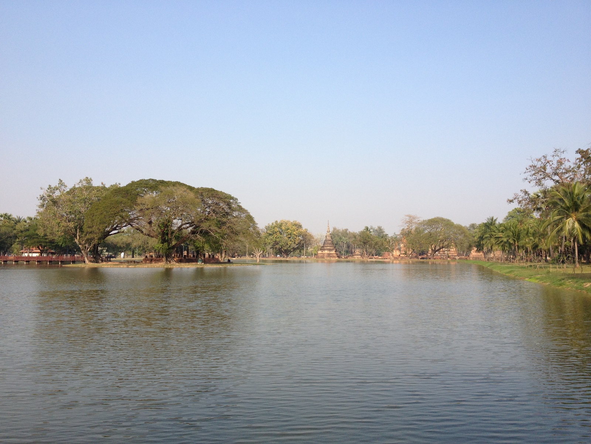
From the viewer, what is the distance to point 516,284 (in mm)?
45156

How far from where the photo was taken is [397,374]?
1292 cm

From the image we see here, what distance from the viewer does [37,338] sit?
58.0 feet

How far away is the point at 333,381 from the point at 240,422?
3458mm

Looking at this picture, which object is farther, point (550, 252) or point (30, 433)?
point (550, 252)

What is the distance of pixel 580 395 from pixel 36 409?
11.2 metres

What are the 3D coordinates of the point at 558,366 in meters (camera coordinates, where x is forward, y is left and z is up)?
(13.83, -7.01, -3.85)

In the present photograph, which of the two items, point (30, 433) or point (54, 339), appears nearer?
point (30, 433)

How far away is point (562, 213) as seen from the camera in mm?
49094

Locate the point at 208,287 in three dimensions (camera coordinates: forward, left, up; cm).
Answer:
(4047, 679, -512)

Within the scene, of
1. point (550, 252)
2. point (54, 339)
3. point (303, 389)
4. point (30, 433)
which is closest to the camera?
point (30, 433)

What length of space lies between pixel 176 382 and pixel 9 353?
6.44m

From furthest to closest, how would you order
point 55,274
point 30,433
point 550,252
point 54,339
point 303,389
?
1. point 550,252
2. point 55,274
3. point 54,339
4. point 303,389
5. point 30,433

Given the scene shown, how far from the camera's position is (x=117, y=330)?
1931 centimetres

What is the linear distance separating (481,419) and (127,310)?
1991 cm

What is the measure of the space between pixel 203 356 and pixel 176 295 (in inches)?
761

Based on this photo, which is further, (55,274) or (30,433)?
(55,274)

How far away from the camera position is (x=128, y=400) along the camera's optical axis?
10.7 m

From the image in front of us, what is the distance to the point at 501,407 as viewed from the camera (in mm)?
10289

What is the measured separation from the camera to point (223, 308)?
87.5 feet

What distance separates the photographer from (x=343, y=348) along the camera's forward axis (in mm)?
16219

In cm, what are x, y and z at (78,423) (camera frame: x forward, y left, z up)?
(932, 391, -362)

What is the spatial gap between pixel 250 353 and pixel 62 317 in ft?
37.5
